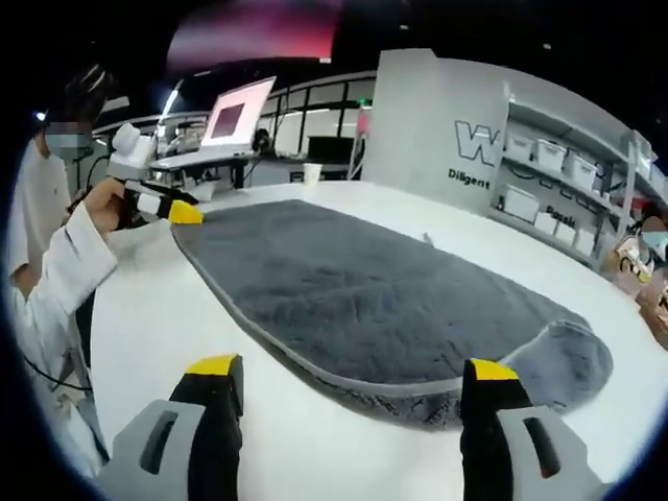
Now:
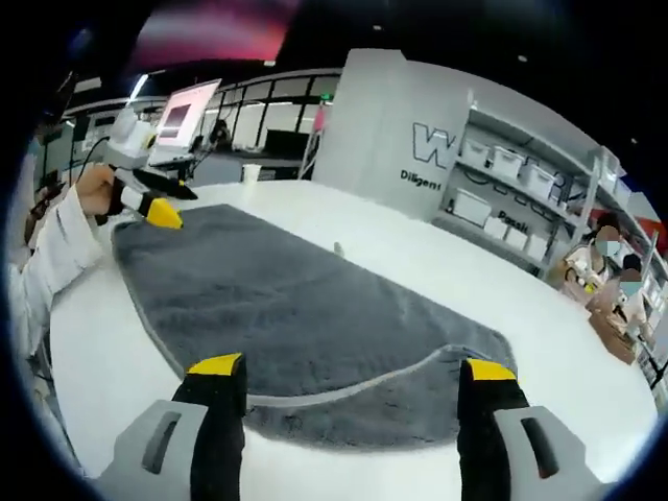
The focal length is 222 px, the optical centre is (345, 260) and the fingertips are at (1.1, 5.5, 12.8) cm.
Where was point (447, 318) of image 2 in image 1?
[540, 302]
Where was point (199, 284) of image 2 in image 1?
[298, 271]
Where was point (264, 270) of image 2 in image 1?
[369, 257]
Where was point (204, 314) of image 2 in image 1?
[319, 300]
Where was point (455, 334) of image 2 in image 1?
[550, 316]
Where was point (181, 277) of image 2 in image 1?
[273, 264]
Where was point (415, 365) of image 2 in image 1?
[533, 341]
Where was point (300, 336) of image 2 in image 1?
[427, 318]
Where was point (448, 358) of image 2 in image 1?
[555, 333]
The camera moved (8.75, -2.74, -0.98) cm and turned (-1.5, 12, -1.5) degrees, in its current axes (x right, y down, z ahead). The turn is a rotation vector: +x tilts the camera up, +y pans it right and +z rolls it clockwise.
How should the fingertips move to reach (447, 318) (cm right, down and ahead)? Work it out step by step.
Match in image 1: (540, 302)
Lens distortion: too large to triangulate
Depth ≈ 31.5 cm
Right of the camera ≈ 16.0 cm
Down from the camera ≈ 9.2 cm
From the fingertips = (right, down, depth) - fingertips = (16.0, 9.2, 31.5) - (1.1, 5.5, 12.8) = (14.9, 3.7, 18.7) cm
Between the fingers? no
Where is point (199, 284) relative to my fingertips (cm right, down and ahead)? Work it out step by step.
Match in image 1: (298, 271)
Lens distortion: too large to triangulate
Depth ≈ 24.1 cm
Right of the camera ≈ -18.9 cm
Down from the camera ≈ 3.1 cm
From the fingertips = (right, down, depth) - fingertips = (-18.9, 3.1, 24.1) - (1.1, 5.5, 12.8) = (-20.0, -2.4, 11.3) cm
Between the fingers? no
